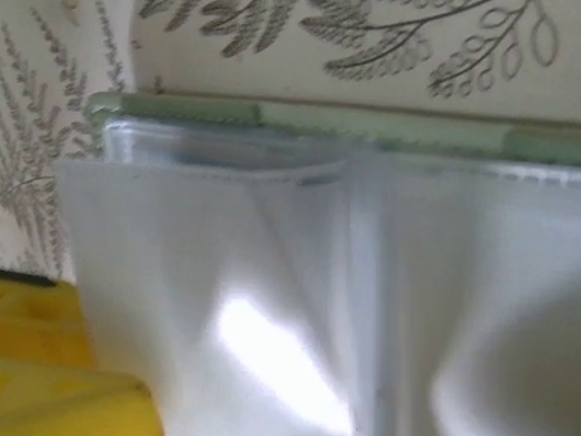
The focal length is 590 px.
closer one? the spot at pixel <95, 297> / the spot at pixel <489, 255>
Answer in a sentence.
Of the spot at pixel <95, 297> and the spot at pixel <489, 255>, nearest the camera position is the spot at pixel <489, 255>.
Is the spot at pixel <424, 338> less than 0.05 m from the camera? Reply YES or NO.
NO.
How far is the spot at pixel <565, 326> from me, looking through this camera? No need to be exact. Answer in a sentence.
From where the picture was taken, the spot at pixel <565, 326> is about 0.07 m away.
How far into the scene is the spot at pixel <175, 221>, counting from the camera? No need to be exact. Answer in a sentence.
The distance between the lens and the spot at pixel <175, 221> is 0.09 m.
